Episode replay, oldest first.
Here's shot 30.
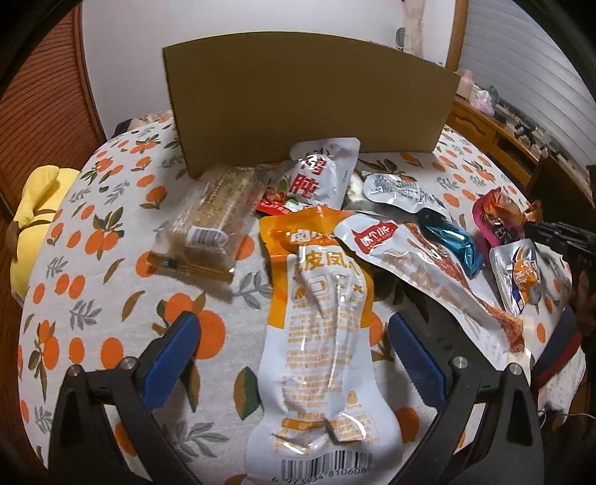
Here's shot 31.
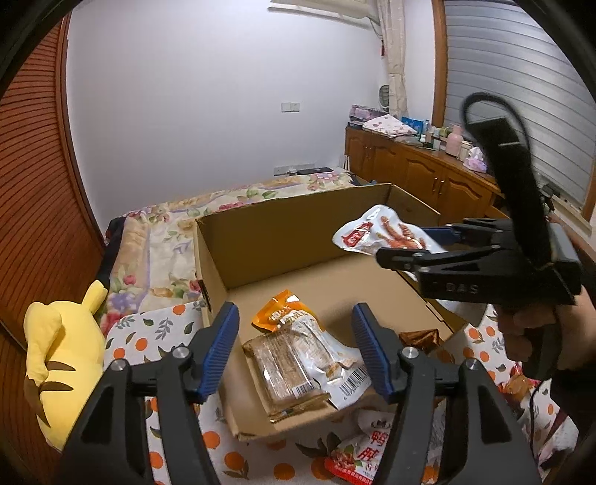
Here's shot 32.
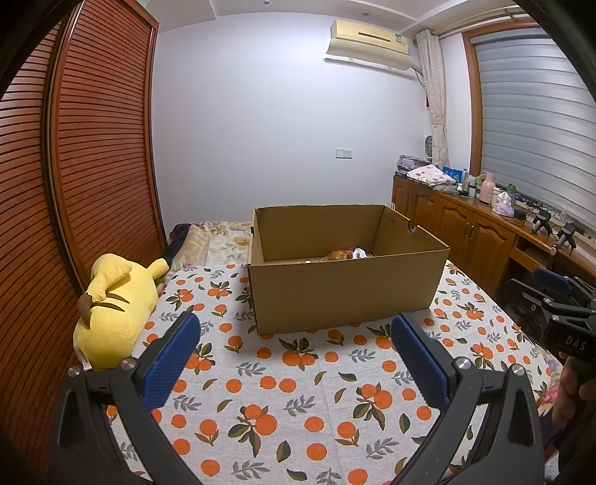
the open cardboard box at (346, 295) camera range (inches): 12
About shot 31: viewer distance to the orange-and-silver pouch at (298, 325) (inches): 10
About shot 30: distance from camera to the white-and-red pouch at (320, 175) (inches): 6
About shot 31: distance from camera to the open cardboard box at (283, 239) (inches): 12
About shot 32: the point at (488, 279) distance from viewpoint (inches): 43
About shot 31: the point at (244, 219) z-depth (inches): 11
